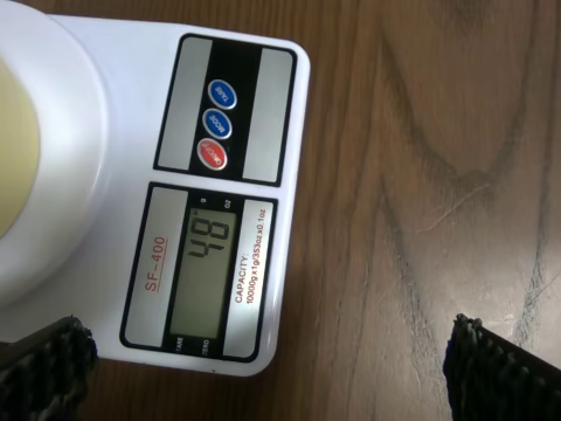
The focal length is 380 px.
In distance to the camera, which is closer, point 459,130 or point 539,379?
point 539,379

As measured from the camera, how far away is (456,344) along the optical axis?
0.097 meters

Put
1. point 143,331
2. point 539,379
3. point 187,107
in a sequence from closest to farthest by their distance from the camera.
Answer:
point 539,379, point 143,331, point 187,107

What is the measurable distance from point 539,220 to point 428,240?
0.167 feet

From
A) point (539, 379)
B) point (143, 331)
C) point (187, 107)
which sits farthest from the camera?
point (187, 107)

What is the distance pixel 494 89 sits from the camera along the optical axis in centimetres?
18.7

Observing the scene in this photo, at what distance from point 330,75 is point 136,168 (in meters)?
0.106

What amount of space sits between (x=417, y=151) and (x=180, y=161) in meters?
0.111

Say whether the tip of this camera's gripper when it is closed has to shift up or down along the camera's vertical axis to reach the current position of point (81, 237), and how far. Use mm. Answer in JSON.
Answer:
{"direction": "up", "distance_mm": 23}

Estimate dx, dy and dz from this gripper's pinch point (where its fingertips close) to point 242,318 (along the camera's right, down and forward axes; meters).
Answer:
(-0.013, 0.010, 0.059)

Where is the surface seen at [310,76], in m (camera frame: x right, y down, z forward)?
(0.015, -0.068, 0.193)

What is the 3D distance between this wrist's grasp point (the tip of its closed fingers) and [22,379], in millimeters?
53

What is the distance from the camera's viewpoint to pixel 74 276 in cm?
15.3

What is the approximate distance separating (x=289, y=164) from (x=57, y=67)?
0.355 ft

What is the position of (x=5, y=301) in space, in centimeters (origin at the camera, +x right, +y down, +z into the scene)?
(-10.8, 3.6, 14.6)

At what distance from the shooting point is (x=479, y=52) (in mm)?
192

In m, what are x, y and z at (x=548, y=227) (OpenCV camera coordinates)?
(0.121, 0.008, 0.172)

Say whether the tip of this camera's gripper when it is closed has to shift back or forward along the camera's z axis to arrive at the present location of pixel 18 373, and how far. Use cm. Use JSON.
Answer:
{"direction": "back", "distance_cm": 2.4}

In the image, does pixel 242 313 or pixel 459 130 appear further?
pixel 459 130

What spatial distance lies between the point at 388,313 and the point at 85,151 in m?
0.146

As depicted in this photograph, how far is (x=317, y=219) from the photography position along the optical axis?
178mm

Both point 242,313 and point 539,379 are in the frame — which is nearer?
point 539,379

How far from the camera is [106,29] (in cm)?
17.9

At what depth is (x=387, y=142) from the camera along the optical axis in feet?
0.604

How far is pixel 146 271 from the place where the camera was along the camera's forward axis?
0.508ft

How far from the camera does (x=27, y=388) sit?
7.4 cm

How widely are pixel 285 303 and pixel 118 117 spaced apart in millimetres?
112
